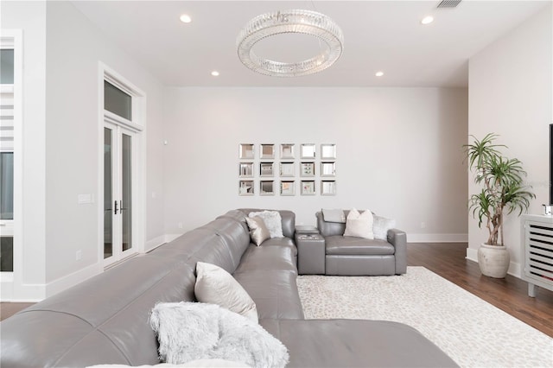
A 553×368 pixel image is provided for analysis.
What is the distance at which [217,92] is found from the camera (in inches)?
226

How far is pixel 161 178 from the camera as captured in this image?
562 centimetres

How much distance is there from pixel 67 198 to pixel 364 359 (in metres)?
3.54

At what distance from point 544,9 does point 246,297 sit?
15.9 feet

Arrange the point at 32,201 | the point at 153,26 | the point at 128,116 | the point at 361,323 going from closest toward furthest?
the point at 361,323
the point at 32,201
the point at 153,26
the point at 128,116

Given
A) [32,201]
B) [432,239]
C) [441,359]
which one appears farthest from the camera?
[432,239]

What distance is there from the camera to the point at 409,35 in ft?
12.1

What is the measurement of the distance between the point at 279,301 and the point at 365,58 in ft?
14.0

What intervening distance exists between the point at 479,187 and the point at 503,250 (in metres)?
1.15

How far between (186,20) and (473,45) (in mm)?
4341

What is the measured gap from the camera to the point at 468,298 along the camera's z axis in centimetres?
278

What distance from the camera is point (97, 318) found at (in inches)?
30.6

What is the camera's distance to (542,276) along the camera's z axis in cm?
266

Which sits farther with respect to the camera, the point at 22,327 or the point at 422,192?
the point at 422,192

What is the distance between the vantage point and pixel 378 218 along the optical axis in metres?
3.91

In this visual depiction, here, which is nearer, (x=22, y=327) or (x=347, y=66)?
(x=22, y=327)

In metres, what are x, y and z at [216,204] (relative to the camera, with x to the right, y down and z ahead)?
(-1.37, 0.46, 5.75)

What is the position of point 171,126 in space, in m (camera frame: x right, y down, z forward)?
(-2.40, -1.32, 5.77)

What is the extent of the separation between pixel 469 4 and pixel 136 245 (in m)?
6.19

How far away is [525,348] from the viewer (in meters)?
1.92

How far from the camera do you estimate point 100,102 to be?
11.8ft

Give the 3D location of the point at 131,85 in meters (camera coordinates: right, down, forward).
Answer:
(-2.50, -1.71, 4.36)

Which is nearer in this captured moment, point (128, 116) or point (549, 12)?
point (549, 12)
